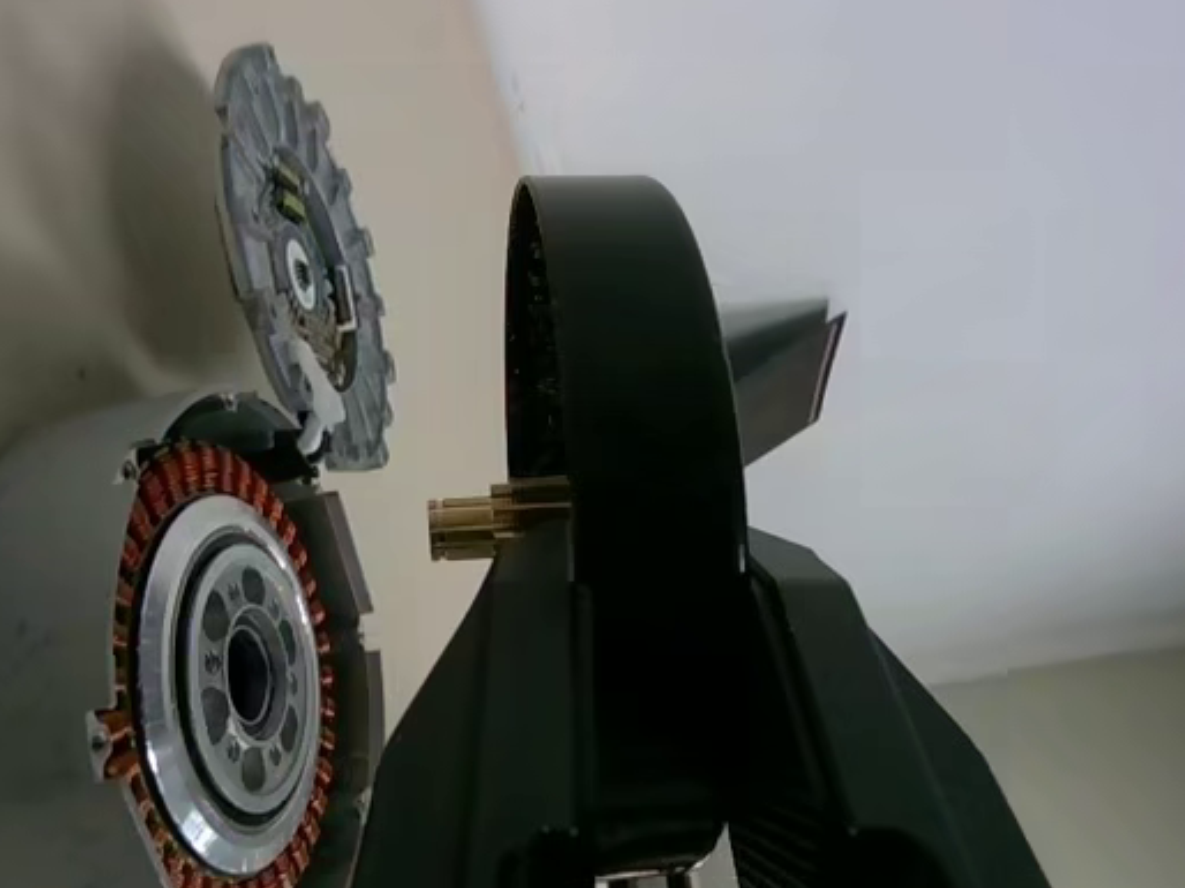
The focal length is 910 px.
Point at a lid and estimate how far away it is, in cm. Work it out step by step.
Location: (300, 250)
Opposite edges: (256, 44), (345, 468)
Size in pixels = √((345 - 256)² + (468 - 44)²) = 433 px
Physical size ≈ 8.9 cm
Depth = focal length · physical size / size in pixels = 910 · 8.9 / 433 = 18.7 cm
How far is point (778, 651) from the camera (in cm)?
6.7
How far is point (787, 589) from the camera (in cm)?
7.2
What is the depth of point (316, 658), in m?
0.176
